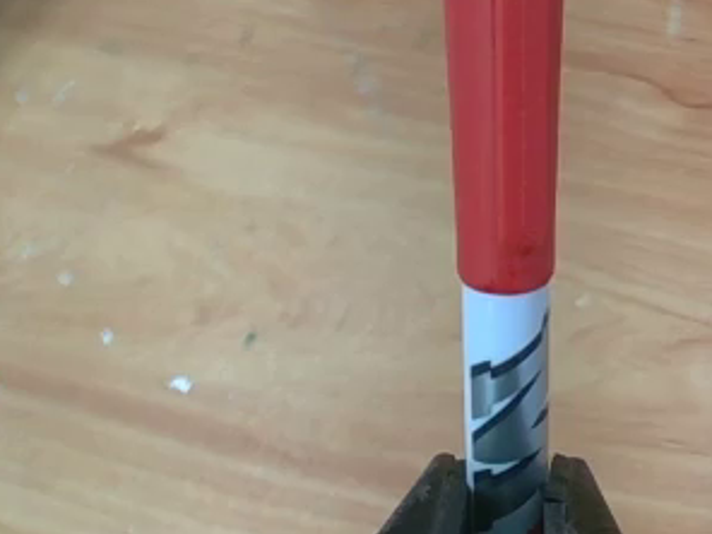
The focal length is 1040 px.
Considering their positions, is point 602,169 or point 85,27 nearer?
point 602,169

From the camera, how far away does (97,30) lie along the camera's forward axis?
1.063 ft

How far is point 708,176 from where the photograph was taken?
0.278 metres

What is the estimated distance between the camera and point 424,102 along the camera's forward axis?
0.299 meters

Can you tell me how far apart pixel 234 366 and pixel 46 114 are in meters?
0.092

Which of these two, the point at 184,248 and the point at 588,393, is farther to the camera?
the point at 184,248

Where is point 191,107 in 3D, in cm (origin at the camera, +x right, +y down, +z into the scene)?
(-4.5, -4.6, 31.7)

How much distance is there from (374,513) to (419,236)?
0.268 ft

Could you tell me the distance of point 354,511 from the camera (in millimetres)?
304

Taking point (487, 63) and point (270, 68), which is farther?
point (270, 68)

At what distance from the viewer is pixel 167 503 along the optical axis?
1.048ft

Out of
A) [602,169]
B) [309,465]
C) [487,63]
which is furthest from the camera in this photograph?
[309,465]

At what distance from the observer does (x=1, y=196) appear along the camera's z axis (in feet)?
1.090

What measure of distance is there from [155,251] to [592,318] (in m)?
0.129

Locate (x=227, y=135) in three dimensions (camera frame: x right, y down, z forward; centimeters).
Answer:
(-3.5, -3.7, 31.4)

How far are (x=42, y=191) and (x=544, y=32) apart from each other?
0.252 meters

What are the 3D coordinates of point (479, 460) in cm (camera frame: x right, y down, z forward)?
(1.5, 2.3, 12.2)

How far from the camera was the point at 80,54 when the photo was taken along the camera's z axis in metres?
0.325

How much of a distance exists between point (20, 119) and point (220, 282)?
7.6cm

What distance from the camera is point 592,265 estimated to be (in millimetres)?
286

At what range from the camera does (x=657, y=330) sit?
0.923ft

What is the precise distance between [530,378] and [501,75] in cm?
3.5

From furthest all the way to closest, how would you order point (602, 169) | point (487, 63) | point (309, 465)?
point (309, 465)
point (602, 169)
point (487, 63)
